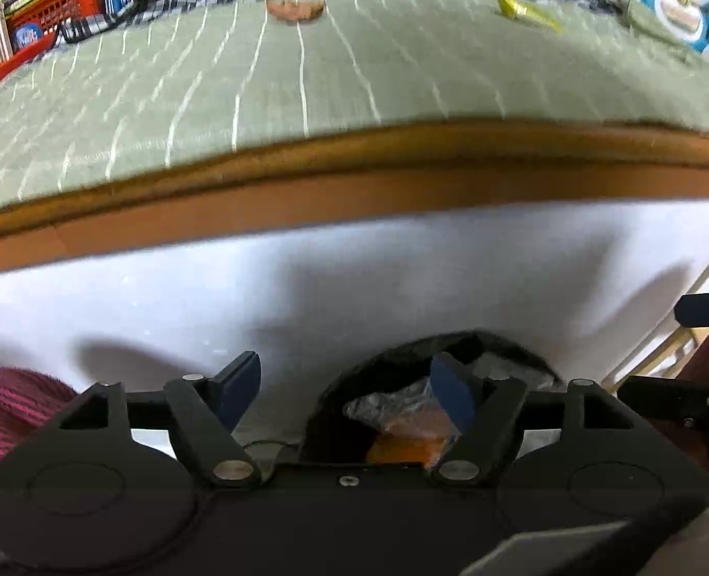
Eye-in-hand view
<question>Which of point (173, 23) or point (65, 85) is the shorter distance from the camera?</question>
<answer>point (65, 85)</answer>
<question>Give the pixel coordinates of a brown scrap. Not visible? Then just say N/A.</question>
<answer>(296, 8)</answer>
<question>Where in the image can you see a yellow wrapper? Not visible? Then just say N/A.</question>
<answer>(526, 11)</answer>
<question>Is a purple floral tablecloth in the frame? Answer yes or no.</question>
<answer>no</answer>
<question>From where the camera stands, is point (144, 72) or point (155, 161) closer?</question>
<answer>point (155, 161)</answer>
